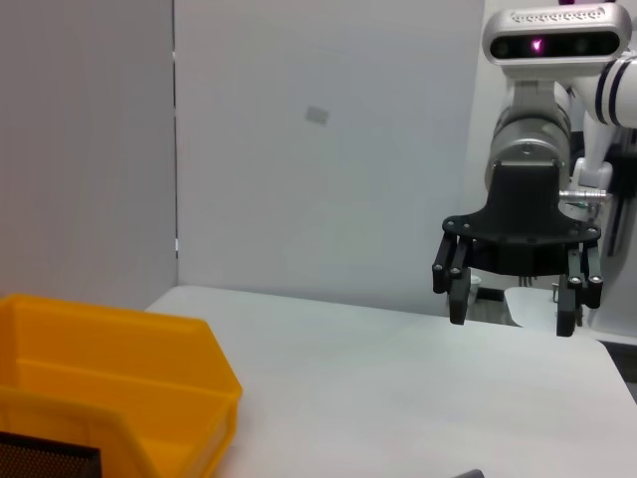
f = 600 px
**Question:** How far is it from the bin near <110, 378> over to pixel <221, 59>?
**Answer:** Estimated: 46.2 centimeters.

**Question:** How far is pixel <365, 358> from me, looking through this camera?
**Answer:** Roughly 71.4 centimeters.

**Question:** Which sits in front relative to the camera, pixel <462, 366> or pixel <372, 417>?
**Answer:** Pixel <372, 417> is the nearer one.

